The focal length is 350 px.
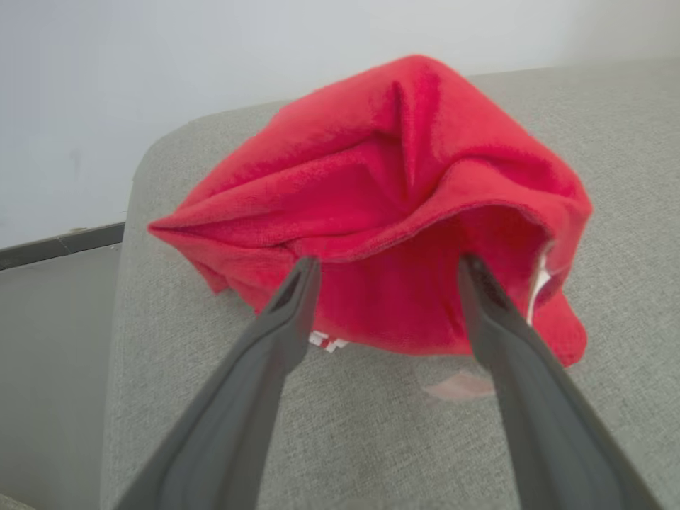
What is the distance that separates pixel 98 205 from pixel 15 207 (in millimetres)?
126

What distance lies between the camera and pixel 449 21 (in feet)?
2.075

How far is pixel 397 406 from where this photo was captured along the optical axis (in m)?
0.163

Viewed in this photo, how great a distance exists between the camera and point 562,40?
0.730 meters

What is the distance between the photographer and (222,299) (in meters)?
0.212

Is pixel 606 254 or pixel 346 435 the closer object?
pixel 346 435

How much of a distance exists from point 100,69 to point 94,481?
1.894 ft

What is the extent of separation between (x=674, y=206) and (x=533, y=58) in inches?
26.79

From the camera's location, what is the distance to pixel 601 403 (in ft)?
0.515

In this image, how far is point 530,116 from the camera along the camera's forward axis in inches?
12.29

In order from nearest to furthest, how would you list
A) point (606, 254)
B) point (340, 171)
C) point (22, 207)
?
1. point (340, 171)
2. point (606, 254)
3. point (22, 207)

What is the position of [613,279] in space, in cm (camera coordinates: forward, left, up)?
(19.6, -16.4, -1.5)

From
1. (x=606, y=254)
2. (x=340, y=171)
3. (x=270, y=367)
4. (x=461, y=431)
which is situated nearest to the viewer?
(x=270, y=367)

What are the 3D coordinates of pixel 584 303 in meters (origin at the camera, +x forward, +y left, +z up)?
(0.188, -0.139, -0.028)

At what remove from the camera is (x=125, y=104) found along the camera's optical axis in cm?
58.3

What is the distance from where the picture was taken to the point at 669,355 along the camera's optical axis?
16.8 cm

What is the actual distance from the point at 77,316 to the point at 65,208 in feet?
0.667

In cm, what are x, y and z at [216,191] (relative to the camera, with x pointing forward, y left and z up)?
(15.6, 5.3, 2.7)

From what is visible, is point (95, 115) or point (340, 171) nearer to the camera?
point (340, 171)

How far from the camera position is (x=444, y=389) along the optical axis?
0.544ft

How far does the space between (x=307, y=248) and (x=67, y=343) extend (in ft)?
2.171

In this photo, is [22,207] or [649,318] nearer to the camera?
[649,318]

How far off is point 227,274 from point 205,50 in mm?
542
